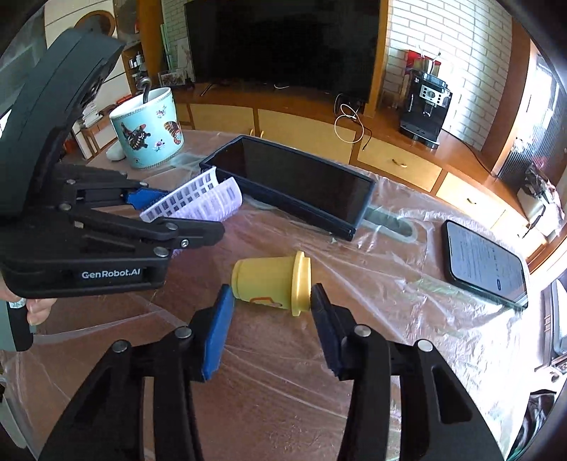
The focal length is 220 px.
From this vantage point, how far off is the point at column 393, row 246? Answer: The camera is 14.9 cm from the point at column 393, row 246.
I'm wondering how far the point at column 140, row 182 is from the point at column 221, row 235. Answer: Roughly 7.7 cm in a straight line.
Please report the distance between the lens and the point at column 140, row 182. Answer: The camera is 13.8 cm from the point at column 140, row 182.
Which of the point at column 141, row 150 or the point at column 395, row 384 is the shorter distance from the camera? Answer: It's the point at column 395, row 384.
How far from the camera would you say the point at column 221, row 235 is? Answer: 13.8 cm.
How far back from the lens is the point at column 448, row 146? Answer: Depth: 81.9 cm.
What distance is there between the point at column 395, row 384 and the point at column 141, row 150? Answer: Somewhere around 31.3 cm.
